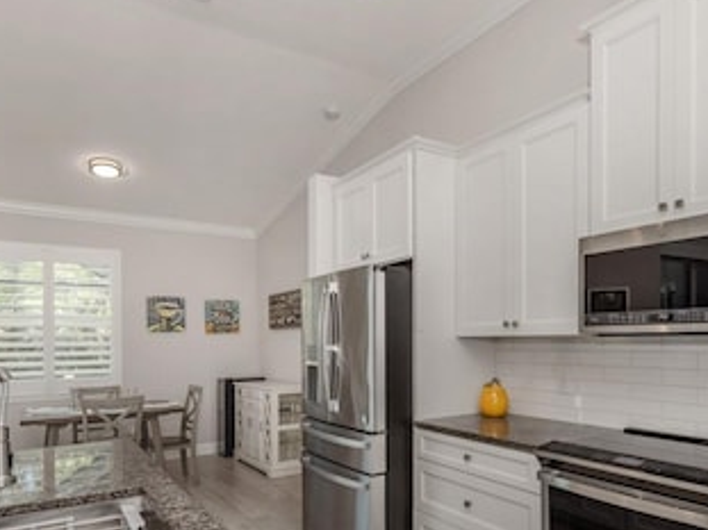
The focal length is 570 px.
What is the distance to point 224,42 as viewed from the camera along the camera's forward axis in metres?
4.32

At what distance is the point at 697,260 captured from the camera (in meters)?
1.95

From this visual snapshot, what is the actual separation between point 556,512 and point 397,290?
1.46 m

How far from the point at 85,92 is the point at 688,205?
4281 mm

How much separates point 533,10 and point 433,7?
63 cm

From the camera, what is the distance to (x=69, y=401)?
5.96 meters

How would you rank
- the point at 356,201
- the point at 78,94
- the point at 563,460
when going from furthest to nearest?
the point at 78,94 → the point at 356,201 → the point at 563,460

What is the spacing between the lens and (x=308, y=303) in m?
3.73

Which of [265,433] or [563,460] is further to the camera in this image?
[265,433]

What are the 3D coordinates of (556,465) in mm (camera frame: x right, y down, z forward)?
(820, 810, 2124)

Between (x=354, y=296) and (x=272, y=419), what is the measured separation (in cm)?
281

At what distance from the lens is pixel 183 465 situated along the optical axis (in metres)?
5.52

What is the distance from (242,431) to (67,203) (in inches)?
115

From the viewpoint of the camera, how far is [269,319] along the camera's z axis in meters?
6.85

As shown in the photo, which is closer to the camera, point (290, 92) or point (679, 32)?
point (679, 32)

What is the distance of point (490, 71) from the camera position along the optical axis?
3.70 meters

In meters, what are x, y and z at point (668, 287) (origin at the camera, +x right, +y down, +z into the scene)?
(1.17, 0.09, 2.02)

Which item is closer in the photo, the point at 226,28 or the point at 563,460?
the point at 563,460

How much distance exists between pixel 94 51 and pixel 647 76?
361cm

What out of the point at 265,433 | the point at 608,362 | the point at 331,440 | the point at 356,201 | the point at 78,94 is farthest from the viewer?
the point at 265,433

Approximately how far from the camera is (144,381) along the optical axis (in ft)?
21.1

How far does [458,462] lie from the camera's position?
2.71 m

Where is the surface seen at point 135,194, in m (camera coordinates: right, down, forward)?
(-2.16, -0.64, 6.18)
